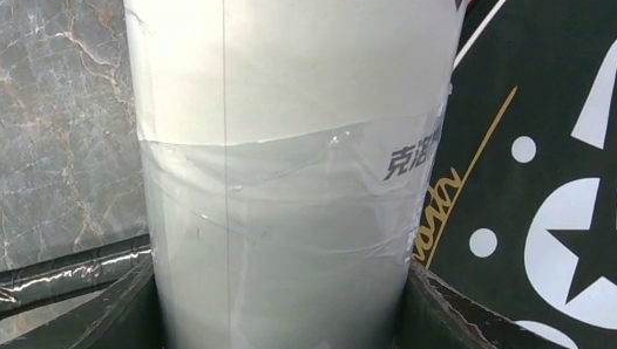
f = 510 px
[INFO] the surface at 402,343 observed depth (centimetres): 12.6
[INFO] the surface at 515,279 observed depth (centimetres): 31.7
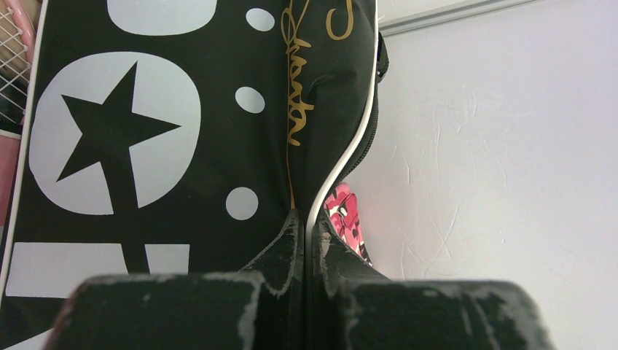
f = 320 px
[INFO] the surface at 452,269 observed depth (centimetres): 77.1
[INFO] the surface at 80,95 observed depth (centimetres): 20.5
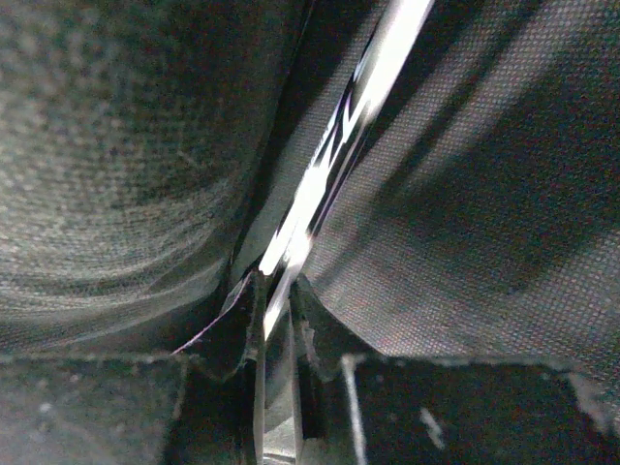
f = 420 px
[INFO] the surface at 411,135 observed depth (centimetres): 16.6
[INFO] the surface at 450,320 observed depth (centimetres): 16.8
